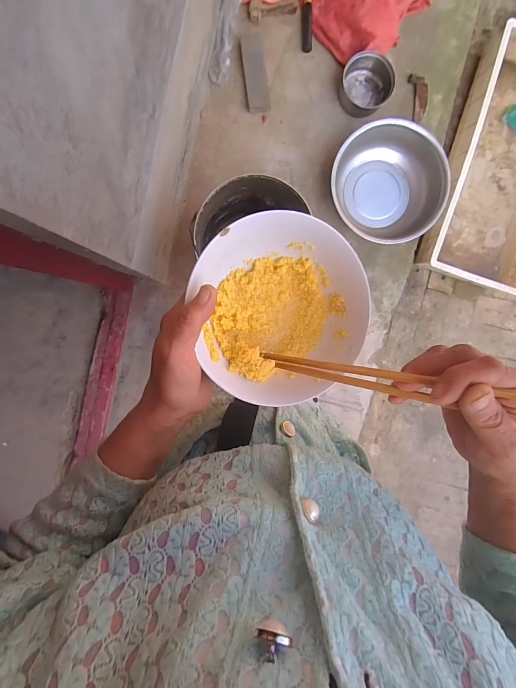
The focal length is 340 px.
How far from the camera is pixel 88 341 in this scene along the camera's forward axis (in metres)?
1.081

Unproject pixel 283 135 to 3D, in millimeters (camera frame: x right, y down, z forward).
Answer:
(84, -679, 1094)

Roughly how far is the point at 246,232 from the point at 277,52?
3.725ft

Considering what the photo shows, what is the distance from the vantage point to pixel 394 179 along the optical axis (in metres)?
1.130

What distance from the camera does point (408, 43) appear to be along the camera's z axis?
1.090 metres

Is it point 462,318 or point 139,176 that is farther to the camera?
point 462,318

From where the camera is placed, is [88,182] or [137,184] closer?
[88,182]

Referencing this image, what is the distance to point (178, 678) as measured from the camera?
0.141 meters

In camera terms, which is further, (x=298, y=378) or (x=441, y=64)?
(x=441, y=64)

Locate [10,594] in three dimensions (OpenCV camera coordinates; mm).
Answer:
(-142, 144, 195)

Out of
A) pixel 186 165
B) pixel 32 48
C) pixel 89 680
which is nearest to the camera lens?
pixel 89 680

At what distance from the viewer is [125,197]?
64.8 centimetres

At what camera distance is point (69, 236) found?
484mm

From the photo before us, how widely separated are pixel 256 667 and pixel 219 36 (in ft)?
4.547

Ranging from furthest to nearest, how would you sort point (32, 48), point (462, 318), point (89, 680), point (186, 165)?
1. point (462, 318)
2. point (186, 165)
3. point (32, 48)
4. point (89, 680)

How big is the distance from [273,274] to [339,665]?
26.1 centimetres

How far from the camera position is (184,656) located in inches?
5.82

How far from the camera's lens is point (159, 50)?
0.644 meters

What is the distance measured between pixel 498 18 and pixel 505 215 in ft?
2.175

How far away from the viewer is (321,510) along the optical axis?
0.764 feet

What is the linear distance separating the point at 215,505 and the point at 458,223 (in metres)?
1.367

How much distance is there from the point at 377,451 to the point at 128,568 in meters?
1.282

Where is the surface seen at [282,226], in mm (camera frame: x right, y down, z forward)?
(20, -98, 278)
